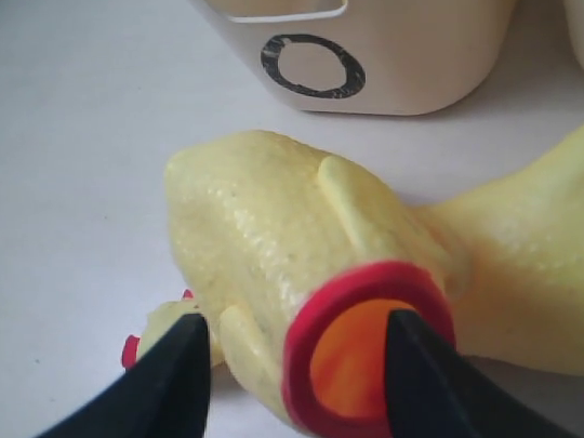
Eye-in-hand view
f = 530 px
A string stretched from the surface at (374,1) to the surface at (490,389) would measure 184 mm.
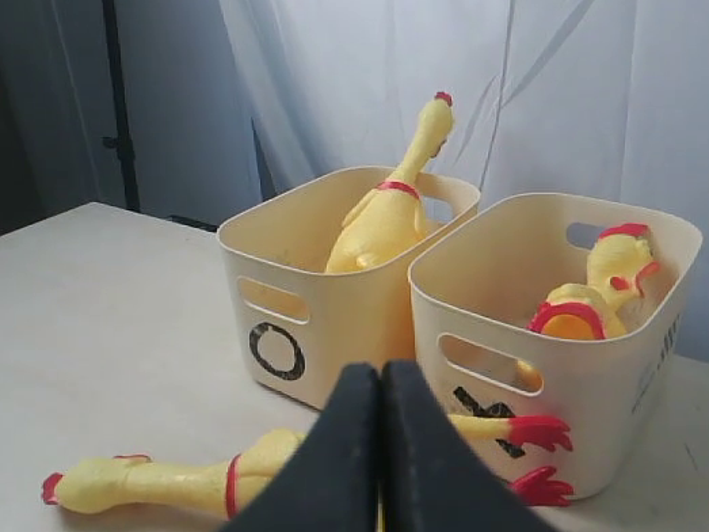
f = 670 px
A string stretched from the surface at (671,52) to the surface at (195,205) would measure 1025 mm.
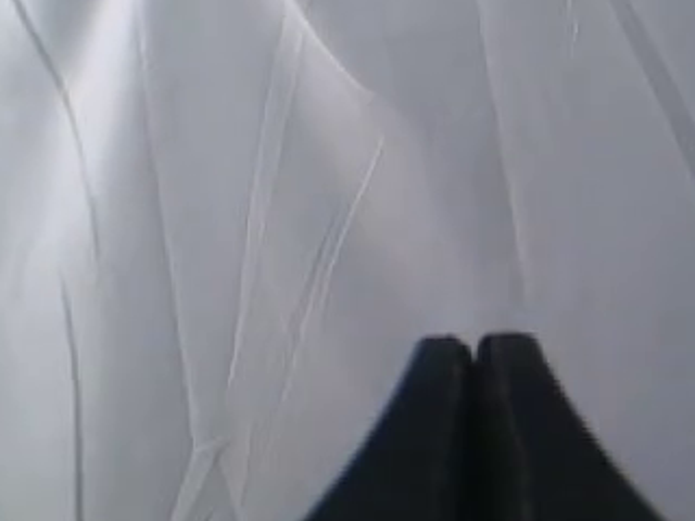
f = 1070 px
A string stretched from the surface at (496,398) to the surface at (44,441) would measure 848 mm.
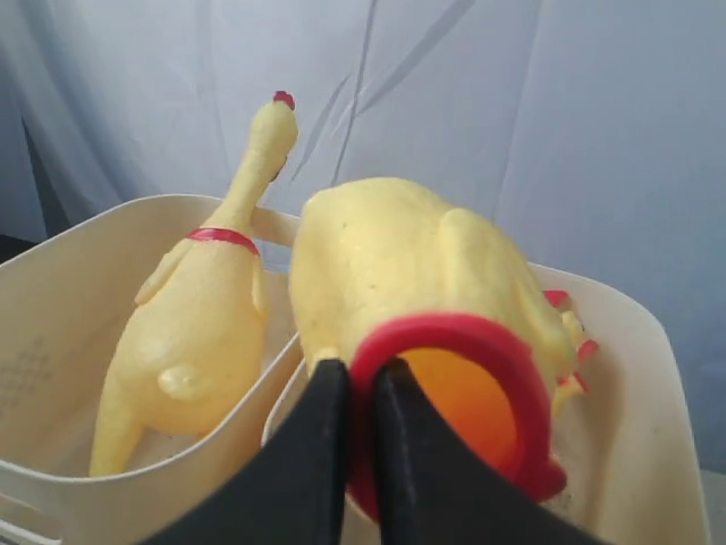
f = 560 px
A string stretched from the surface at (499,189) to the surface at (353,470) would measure 433 mm.
